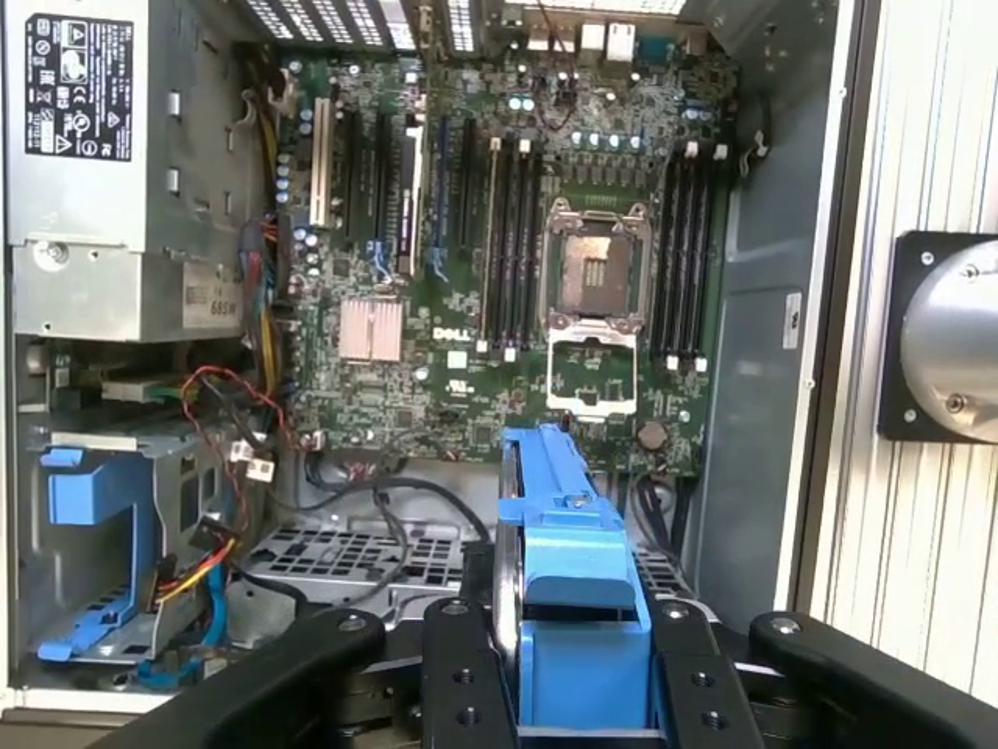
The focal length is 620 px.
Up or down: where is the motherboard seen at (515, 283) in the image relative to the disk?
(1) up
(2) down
1
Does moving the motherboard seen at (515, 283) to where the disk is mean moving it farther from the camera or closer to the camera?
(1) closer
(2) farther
1
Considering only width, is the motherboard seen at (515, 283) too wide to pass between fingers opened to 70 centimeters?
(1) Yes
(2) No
2
